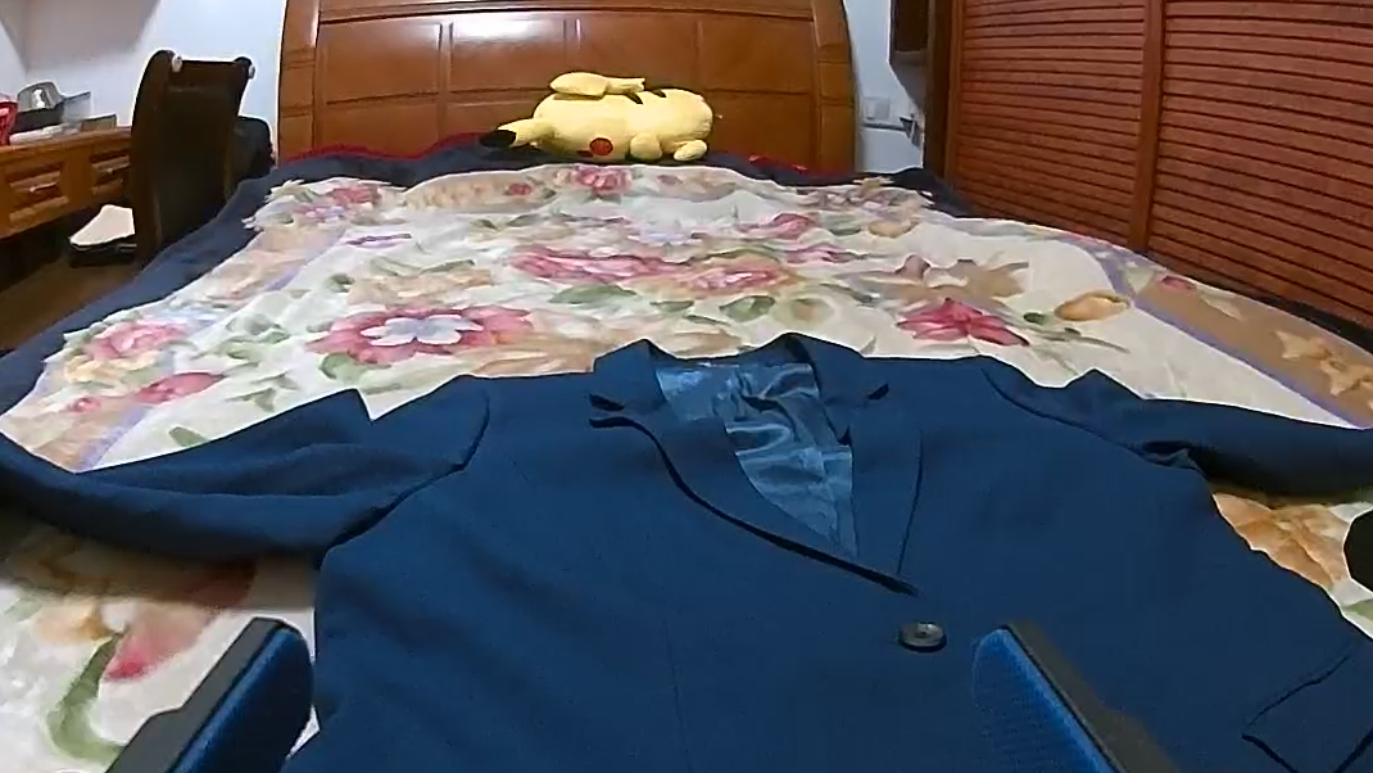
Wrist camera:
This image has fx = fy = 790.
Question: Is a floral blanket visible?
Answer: yes

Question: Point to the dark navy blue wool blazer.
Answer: 655,703

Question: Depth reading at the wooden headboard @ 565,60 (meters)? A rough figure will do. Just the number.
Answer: 1.8

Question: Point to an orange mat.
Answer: not in this picture

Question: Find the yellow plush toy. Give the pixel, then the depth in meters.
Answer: 616,118, 1.7 metres

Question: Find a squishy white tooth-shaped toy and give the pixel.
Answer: not in this picture

